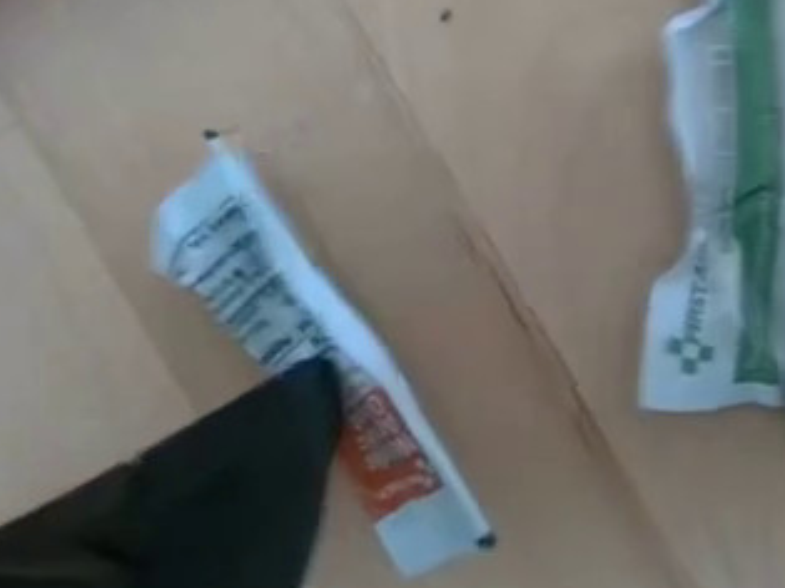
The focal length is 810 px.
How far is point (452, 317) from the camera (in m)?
0.122
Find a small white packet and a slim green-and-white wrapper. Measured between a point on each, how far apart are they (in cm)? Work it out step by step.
Small white packet: at (225, 250), depth ≈ 11.0 cm
Slim green-and-white wrapper: at (753, 300), depth ≈ 11.5 cm
Offset across the image ≈ 7.4 cm
Depth offset = 11.5 - 11.0 = 0.5 cm
Distance = √(offset across the image² + depth offset²) = √(7.4² + 0.5²) = 7.4 cm
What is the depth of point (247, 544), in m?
0.078
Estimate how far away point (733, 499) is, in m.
0.125
